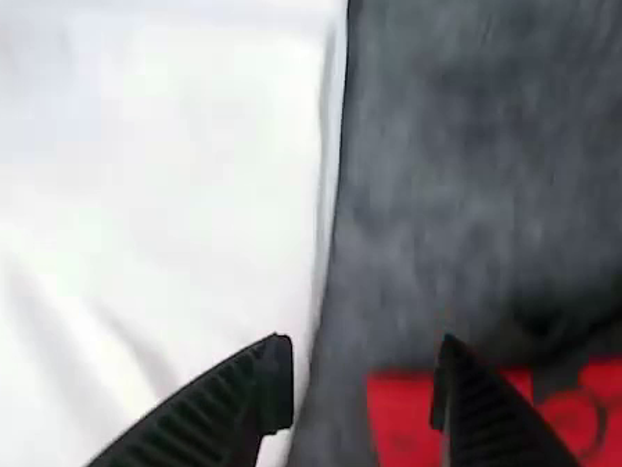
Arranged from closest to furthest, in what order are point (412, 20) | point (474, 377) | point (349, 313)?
point (474, 377) → point (412, 20) → point (349, 313)

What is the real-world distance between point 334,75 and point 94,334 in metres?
0.116

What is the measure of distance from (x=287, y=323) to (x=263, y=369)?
0.301 feet

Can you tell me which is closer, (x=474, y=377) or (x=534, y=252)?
(x=474, y=377)

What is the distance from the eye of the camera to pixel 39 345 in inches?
8.42

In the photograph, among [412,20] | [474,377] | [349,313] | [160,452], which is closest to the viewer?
[160,452]

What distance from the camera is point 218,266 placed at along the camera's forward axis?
203 millimetres

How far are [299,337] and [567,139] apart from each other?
0.347ft

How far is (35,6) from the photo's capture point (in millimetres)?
180

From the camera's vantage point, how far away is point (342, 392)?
217 mm

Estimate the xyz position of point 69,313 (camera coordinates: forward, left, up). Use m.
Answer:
(0.210, 0.080, -0.027)

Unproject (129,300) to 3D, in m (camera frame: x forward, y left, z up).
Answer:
(0.208, 0.060, -0.022)

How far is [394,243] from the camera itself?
200mm

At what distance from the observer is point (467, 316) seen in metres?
0.207

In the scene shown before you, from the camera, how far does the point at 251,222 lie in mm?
198

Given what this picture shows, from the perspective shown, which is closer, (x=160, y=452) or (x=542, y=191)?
(x=160, y=452)

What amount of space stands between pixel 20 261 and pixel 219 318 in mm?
66

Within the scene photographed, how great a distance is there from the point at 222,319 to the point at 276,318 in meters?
0.018

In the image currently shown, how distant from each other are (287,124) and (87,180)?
0.210 feet

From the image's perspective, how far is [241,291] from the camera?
0.206 m

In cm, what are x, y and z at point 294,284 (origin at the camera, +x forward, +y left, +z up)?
(20.4, 0.5, -1.7)

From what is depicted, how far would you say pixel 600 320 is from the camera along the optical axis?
7.51 inches
